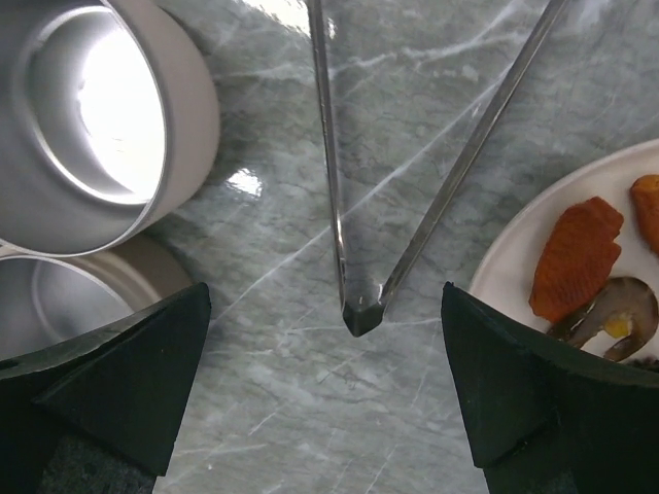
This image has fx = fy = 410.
<question>Guess the length of the food at 580,254. In cm, please. Spell it out.</question>
<answer>seven centimetres</answer>
<question>Teleop here, how wide is the food at 580,254 so I can set the jaws (cm)? Spell it out.</question>
<answer>three centimetres</answer>
<question>Please determine how far apart the plate at 501,282 and the food at 580,254 are. In cm, please. Spell it out.</question>
<answer>four centimetres</answer>
